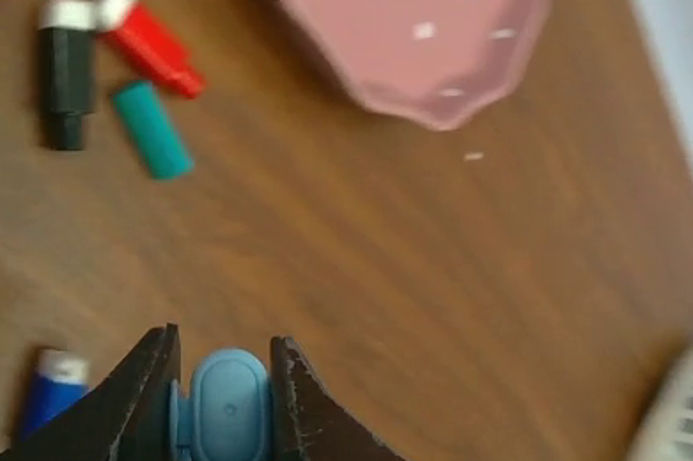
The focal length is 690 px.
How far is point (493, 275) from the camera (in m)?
0.362
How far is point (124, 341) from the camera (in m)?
0.217
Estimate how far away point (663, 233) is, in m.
0.526
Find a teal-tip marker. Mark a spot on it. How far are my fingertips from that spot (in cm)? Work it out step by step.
Where the fingertips would meet: at (224, 348), depth: about 14.8 cm
Teal-tip marker: at (151, 130), depth: about 20.8 cm
Forward = object depth - fingertip depth = 20.8 - 14.8 = 6.0 cm
Right of the fingertips: about -2.5 cm
Down from the fingertips: about -5.6 cm
Distance = sqrt(forward^2 + right^2 + down^2) = sqrt(6.0^2 + (-2.5)^2 + (-5.6)^2) = 8.6 cm
